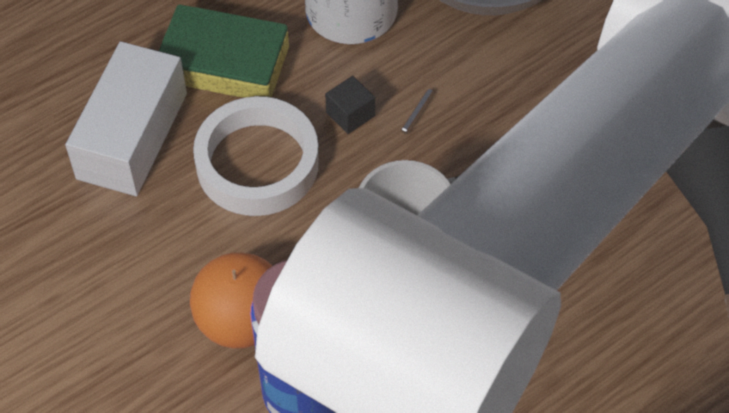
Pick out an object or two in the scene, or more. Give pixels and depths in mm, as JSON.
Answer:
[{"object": "sponge", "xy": [227, 51], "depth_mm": 1205}]

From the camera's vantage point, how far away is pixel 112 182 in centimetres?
115.9

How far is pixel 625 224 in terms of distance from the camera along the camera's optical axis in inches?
45.26

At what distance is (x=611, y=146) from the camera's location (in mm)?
641

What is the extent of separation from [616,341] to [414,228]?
56.2 centimetres

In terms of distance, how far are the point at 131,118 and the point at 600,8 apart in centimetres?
41.2

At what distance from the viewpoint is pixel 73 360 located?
42.90 inches

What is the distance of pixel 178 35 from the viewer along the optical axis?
121.4cm

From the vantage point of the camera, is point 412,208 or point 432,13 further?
point 432,13

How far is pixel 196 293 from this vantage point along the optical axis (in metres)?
1.06

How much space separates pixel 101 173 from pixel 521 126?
0.57 metres

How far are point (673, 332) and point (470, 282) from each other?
58.7 centimetres

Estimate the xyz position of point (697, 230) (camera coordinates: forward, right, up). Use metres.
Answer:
(1.147, 0.258, -0.018)

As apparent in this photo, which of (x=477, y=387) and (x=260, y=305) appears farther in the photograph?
(x=260, y=305)

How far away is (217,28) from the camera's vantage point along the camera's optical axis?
1218 millimetres

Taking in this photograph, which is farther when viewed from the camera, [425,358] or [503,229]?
[503,229]

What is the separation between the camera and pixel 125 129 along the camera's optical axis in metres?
1.14

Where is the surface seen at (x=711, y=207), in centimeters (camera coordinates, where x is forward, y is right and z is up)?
(97.6, 22.9, -0.1)
